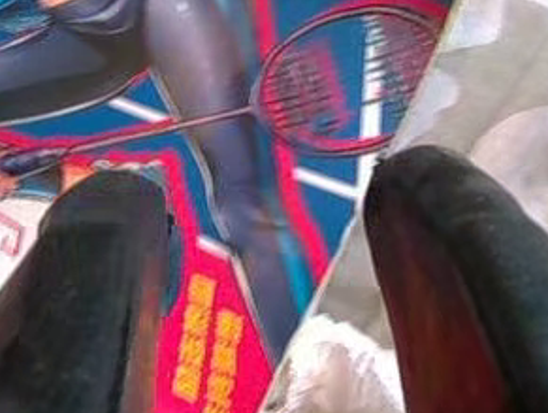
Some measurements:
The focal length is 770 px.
Prompt: The point at (204, 410) to the point at (223, 325), how far in mm? Leave out the unit.
Response: 20

Prompt: The point at (501, 246) to the point at (85, 31), how far in mm? Leave out the unit.
Response: 159

Prompt: The point at (204, 338) to the point at (290, 0), how far in mm? Leave out the unit.
Response: 91

Prompt: Estimate depth: the point at (343, 12). Use mm. Leave out the unit.
Response: 200

Prompt: what is distance of the point at (85, 31) to the camera
Use mm. Leave out the unit.
Response: 204

Prompt: Depth-wise, the point at (501, 246) or the point at (290, 0): which comes first?
Response: point at (501, 246)

Prompt: Work out how far the point at (204, 410) is from the camera's viewpoint. Use mm. Leave out the unit.
Response: 165

Prompt: Quick one: depth of the point at (204, 338) in mm? Leave out the unit.
Response: 172

